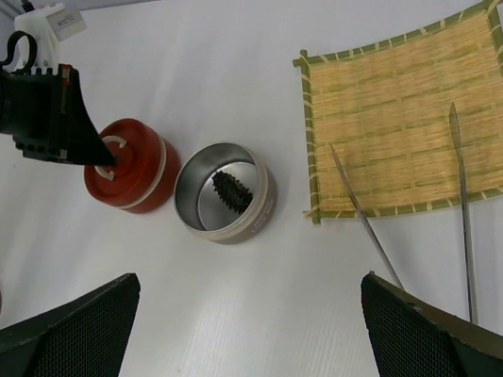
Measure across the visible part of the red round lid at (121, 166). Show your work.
True size ≈ 10.9 cm
Edge pixels: (106, 202), (141, 123)
Size in the image = sqrt((141 - 106)^2 + (202 - 123)^2) = 86 px
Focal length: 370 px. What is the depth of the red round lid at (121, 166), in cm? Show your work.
Depth = focal length * true size / size in the image = 370 * 10.9 / 86 = 46.9 cm
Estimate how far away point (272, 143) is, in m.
0.460
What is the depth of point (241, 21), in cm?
53.5
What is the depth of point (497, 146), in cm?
34.8
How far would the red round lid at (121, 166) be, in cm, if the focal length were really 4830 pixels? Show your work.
Depth = focal length * true size / size in the image = 4830 * 10.9 / 86 = 612.2 cm
